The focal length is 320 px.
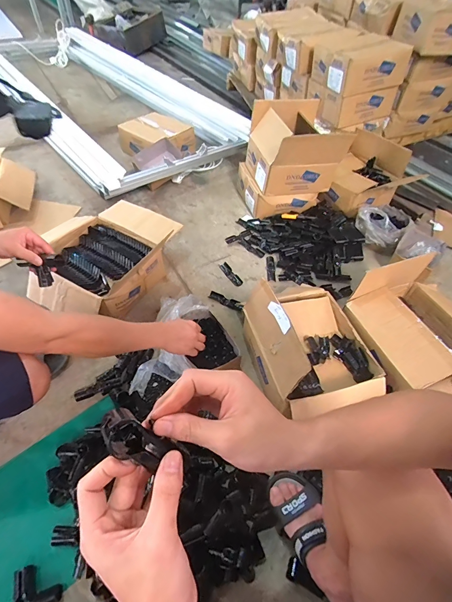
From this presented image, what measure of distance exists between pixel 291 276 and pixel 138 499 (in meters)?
1.012

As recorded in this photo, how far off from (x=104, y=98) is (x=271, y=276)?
2006 mm

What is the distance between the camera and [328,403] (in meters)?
0.786

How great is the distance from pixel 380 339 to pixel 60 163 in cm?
169.4

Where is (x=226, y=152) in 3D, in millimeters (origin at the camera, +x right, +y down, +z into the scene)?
(3, -806, 1751)

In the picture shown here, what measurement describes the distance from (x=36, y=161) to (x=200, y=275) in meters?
1.170

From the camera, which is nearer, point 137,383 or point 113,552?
point 113,552

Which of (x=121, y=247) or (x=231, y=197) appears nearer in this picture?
(x=121, y=247)

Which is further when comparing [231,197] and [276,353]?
[231,197]

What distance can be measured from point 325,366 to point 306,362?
0.229 m

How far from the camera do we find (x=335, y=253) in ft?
4.146

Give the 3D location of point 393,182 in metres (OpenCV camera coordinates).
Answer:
(0.775, -0.551, 1.497)

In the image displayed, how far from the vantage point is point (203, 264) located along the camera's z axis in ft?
4.097

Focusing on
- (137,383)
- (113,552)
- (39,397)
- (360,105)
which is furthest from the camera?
(360,105)

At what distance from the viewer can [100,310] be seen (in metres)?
0.985

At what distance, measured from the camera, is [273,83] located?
1.778 metres

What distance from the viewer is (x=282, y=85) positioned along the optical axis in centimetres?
172.1

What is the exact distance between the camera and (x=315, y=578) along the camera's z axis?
60.4 cm

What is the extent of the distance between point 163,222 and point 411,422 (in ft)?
3.332

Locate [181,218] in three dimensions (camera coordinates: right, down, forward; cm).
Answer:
(-19.9, -36.8, 144.3)

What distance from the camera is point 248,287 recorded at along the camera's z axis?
1168 millimetres

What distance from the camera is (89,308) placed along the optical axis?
96.3cm

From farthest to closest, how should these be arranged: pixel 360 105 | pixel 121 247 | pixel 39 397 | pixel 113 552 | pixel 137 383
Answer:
pixel 360 105, pixel 121 247, pixel 137 383, pixel 39 397, pixel 113 552
